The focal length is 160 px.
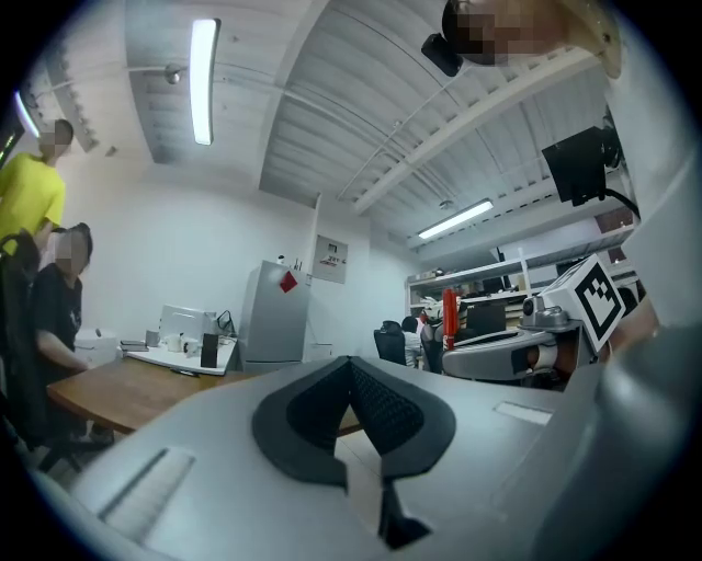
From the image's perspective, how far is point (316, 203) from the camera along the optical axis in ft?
8.181

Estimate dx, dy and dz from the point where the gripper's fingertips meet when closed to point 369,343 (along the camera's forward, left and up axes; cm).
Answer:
(225.8, -26.0, -91.4)

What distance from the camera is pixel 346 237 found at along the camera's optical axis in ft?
7.843

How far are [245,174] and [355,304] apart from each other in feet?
8.061

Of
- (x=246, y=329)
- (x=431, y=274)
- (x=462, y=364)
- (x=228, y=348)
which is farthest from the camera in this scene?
(x=431, y=274)

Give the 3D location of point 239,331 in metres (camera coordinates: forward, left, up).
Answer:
(1.480, 1.150, -0.544)

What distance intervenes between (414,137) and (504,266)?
2140mm

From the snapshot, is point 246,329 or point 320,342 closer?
point 246,329

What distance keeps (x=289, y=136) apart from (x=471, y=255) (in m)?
3.881

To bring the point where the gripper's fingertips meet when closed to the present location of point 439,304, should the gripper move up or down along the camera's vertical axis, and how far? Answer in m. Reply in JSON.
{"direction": "down", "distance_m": 0.142}

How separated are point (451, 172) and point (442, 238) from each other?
1805mm

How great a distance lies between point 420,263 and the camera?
3.775 metres

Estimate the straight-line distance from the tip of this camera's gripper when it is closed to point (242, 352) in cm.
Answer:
154.2

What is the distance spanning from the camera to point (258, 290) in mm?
1246

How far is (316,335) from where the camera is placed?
73.38 inches

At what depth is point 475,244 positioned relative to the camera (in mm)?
2724

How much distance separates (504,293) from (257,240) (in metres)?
3.323

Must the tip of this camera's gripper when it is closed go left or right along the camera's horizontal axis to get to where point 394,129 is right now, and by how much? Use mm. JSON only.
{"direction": "right", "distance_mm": 440}

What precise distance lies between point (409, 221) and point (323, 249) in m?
1.819

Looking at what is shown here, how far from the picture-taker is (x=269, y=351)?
4.059 ft

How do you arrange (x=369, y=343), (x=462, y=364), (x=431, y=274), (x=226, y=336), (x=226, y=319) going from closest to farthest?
(x=462, y=364)
(x=226, y=336)
(x=226, y=319)
(x=369, y=343)
(x=431, y=274)

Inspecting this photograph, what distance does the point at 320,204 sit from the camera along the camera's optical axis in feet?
7.470

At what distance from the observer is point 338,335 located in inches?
79.71

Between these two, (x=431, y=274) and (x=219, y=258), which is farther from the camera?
(x=431, y=274)

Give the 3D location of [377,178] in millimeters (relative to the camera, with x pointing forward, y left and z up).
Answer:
(2039, -365, 1382)

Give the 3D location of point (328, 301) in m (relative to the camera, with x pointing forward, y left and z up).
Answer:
(2.039, 0.282, -0.287)

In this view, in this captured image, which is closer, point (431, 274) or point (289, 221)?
point (289, 221)
